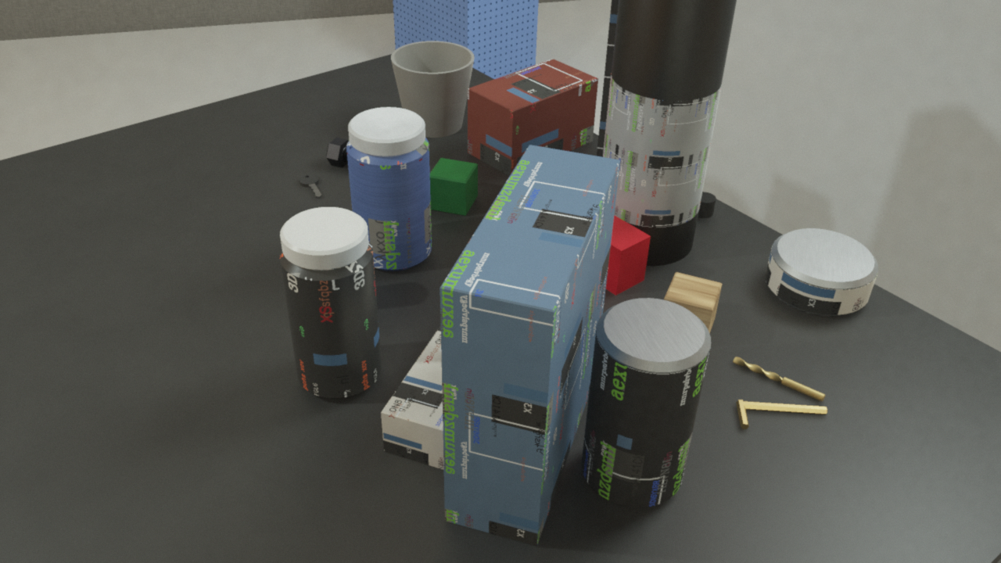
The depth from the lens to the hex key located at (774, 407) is 63.8 cm.
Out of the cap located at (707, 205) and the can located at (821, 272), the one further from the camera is the cap.
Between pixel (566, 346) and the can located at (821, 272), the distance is 31.5 cm.
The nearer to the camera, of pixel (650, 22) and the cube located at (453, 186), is pixel (650, 22).
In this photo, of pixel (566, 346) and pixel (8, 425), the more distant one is pixel (8, 425).
